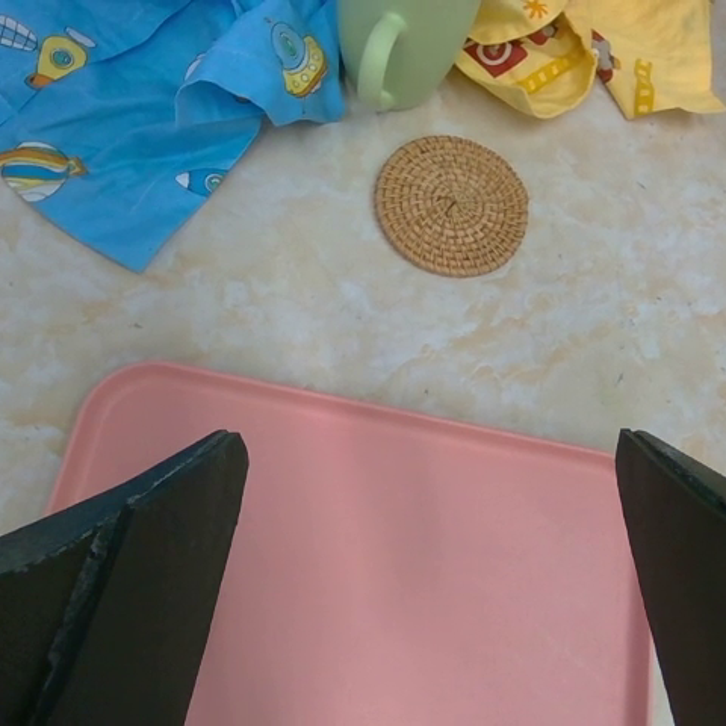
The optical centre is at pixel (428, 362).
- the fingertips are the origin. camera axes are x forward, y right, z down. where is the pale green mug, in cm?
= [19.8, -1.4, -19.5]
